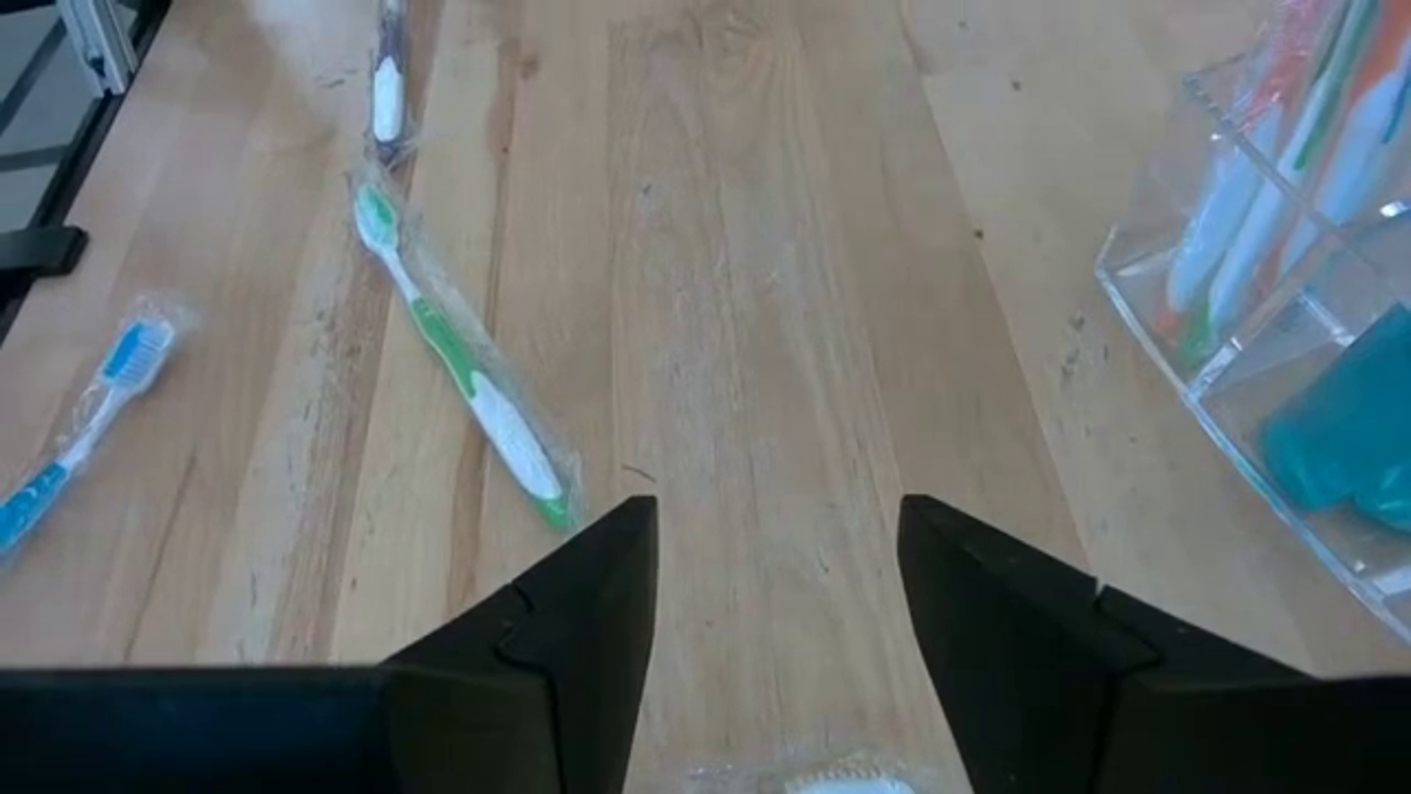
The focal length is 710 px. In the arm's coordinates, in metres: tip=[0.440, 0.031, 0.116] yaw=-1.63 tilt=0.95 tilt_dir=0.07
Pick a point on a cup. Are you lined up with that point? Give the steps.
Cup: at (1341, 426)
Going straight down, the gripper lands at: (814, 675)
Gap right in the image ~ 0.141 m
Gap up in the image ~ 0.050 m
Image right, in the arm's axes = (cos(yaw), sin(yaw)) = (cos(-1.63), sin(-1.63)) = (-0.059, -0.998)
Image up, in the arm's axes = (-sin(yaw), cos(yaw)) = (0.998, -0.059)
Move = gap right * image right + gap up * image up = 0.141 * (-0.059, -0.998) + 0.050 * (0.998, -0.059) = (0.042, -0.144) m
New position = tip + move = (0.440, 0.031) + (0.042, -0.144) = (0.482, -0.113) m
Length of the move = sqrt(0.042**2 + (-0.144)**2) = 0.150 m
Lined up (within 0.02 m)? 0.150 >= 0.02, so no
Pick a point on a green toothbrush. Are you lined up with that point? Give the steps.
Green toothbrush: at (466, 365)
Going straight down, the gripper lands at: (814, 675)
Gap right in the image ~ -0.121 m
Gap up in the image ~ 0.110 m
Image right, in the arm's axes = (cos(yaw), sin(yaw)) = (cos(-1.63), sin(-1.63)) = (-0.059, -0.998)
Image up, in the arm's axes = (-sin(yaw), cos(yaw)) = (0.998, -0.059)
Move = gap right * image right + gap up * image up = -0.121 * (-0.059, -0.998) + 0.110 * (0.998, -0.059) = (0.117, 0.114) m
New position = tip + move = (0.440, 0.031) + (0.117, 0.114) = (0.557, 0.145) m
Length of the move = sqrt(0.117**2 + 0.114**2) = 0.163 m
Lined up (within 0.02 m)? 0.163 >= 0.02, so no
